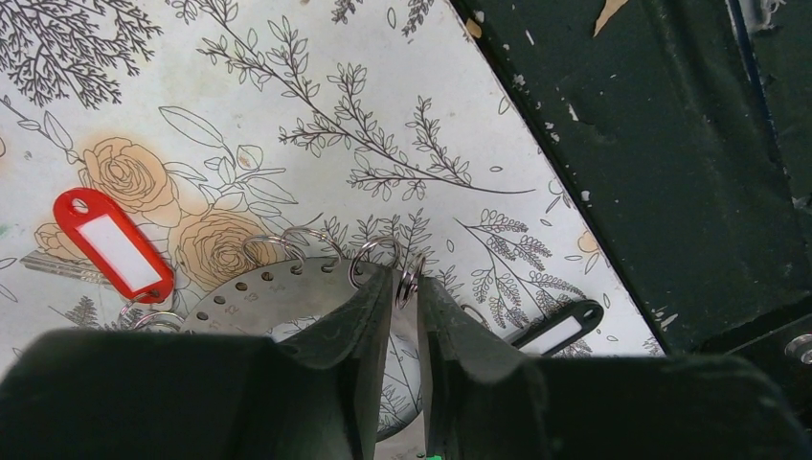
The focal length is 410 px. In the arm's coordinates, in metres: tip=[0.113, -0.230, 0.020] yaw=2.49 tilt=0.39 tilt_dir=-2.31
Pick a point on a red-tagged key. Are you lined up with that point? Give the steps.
Red-tagged key: at (97, 225)
Where the gripper would land: (401, 268)
Offset right in the image ≈ -0.106 m
Offset up in the image ≈ 0.022 m
Image right, in the arm's axes = (cos(yaw), sin(yaw)) = (cos(2.49), sin(2.49)) = (-0.795, 0.606)
Image up, in the arm's axes = (-sin(yaw), cos(yaw)) = (-0.606, -0.795)
Move = offset right × image right + offset up × image up = -0.106 × (-0.795, 0.606) + 0.022 × (-0.606, -0.795) = (0.071, -0.082) m
Target = tip + move = (0.113, -0.230) + (0.071, -0.082) = (0.184, -0.312) m
Distance to move = √(0.071² + (-0.082)²) = 0.108 m
Lined up (within 0.02 m)? 0.108 ≥ 0.02, so no
